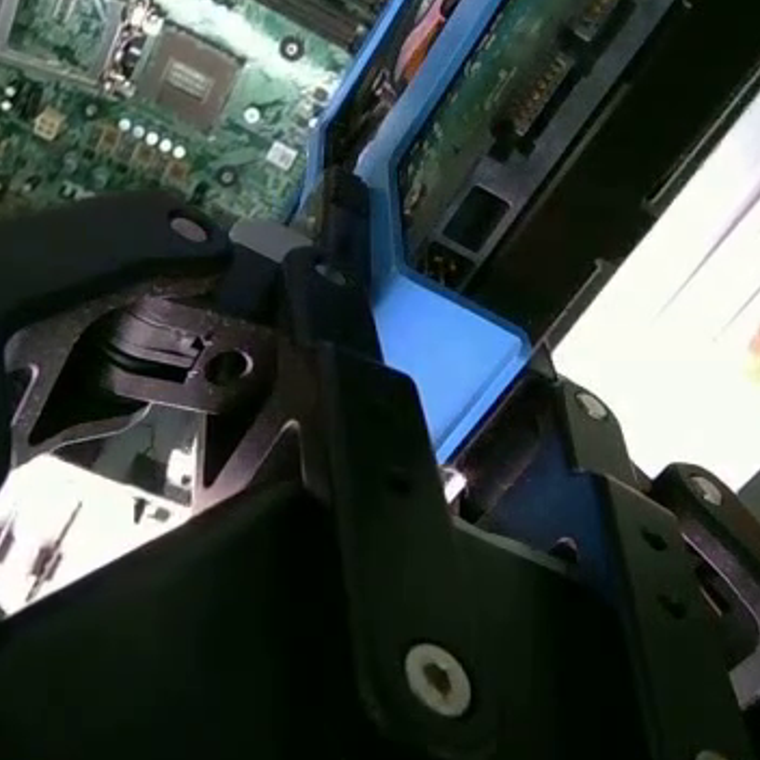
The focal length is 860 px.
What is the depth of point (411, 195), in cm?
15.1
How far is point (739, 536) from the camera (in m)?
0.113
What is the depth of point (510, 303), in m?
0.137
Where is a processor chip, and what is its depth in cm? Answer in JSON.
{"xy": [188, 76], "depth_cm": 41.5}
